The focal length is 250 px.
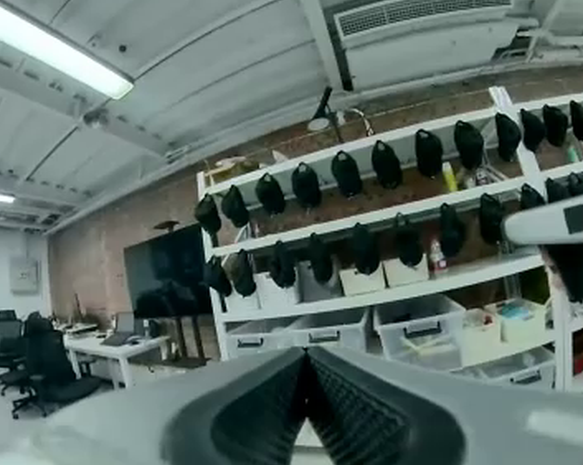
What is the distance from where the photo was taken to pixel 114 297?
2.813 meters

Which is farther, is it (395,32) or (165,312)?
(165,312)

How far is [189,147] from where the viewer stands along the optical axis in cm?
239.1

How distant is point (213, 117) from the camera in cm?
231.8

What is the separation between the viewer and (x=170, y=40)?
4.416 ft

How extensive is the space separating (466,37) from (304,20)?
45.23 inches

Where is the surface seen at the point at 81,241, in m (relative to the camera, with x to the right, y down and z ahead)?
(-3.185, 0.161, 3.187)

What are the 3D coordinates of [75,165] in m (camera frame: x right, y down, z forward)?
(-2.686, -0.804, 2.498)

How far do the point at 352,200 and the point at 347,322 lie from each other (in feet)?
3.029

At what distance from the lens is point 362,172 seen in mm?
1739

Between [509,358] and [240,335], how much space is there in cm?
152.4

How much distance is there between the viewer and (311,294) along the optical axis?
1.382m

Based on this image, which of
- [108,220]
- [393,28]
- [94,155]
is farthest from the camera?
[108,220]

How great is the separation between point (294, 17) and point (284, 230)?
1604mm

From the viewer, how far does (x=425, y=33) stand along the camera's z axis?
125.1cm

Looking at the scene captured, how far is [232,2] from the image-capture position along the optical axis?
1.174 m

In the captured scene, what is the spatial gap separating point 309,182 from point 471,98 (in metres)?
1.653

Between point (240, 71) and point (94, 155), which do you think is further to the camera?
point (94, 155)

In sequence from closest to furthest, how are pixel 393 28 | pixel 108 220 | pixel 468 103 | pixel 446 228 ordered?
pixel 446 228, pixel 393 28, pixel 468 103, pixel 108 220

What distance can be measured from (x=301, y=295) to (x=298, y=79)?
1.804 metres

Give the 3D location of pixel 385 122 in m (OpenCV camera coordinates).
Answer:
(0.769, -0.900, 1.864)

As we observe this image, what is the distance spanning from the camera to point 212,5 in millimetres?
1170
